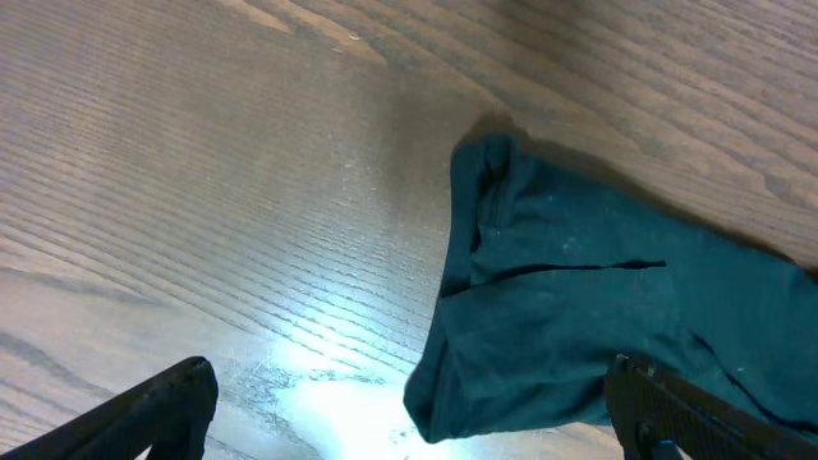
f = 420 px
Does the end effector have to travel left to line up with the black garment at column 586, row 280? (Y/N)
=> N
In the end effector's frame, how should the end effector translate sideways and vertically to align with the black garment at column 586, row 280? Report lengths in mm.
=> right: 104 mm, down: 64 mm
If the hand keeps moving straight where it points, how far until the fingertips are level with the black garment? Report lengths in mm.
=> 139 mm
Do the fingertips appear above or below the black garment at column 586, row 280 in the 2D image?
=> below
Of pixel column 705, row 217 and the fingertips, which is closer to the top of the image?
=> pixel column 705, row 217
